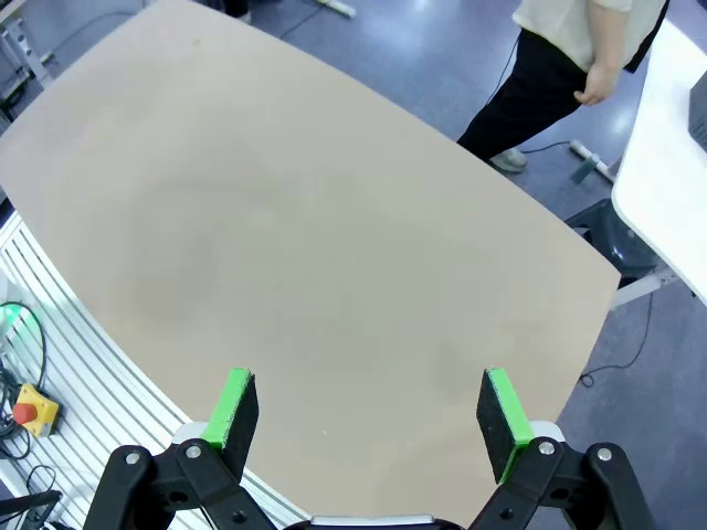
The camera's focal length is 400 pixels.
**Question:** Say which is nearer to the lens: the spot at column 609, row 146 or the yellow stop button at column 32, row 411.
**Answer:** The yellow stop button at column 32, row 411 is closer.

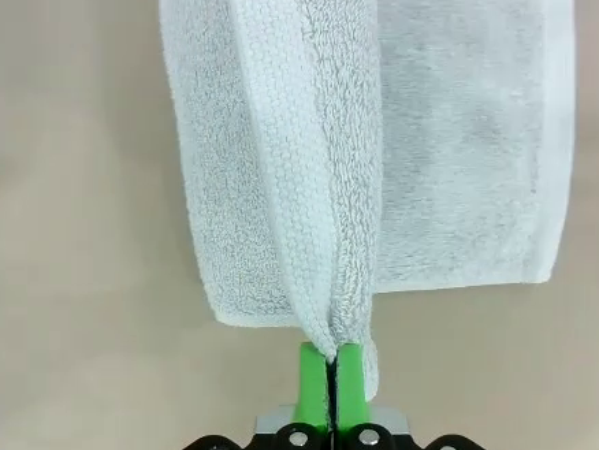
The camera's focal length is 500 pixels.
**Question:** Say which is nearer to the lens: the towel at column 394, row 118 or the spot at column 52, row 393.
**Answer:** The towel at column 394, row 118 is closer.

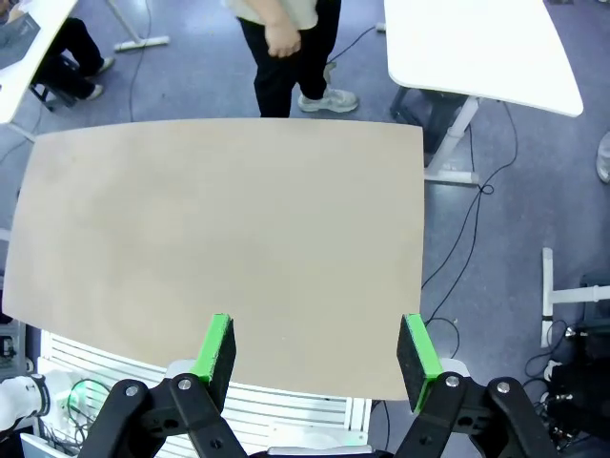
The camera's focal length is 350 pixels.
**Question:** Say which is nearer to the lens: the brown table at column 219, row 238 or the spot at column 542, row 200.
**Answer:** The brown table at column 219, row 238 is closer.

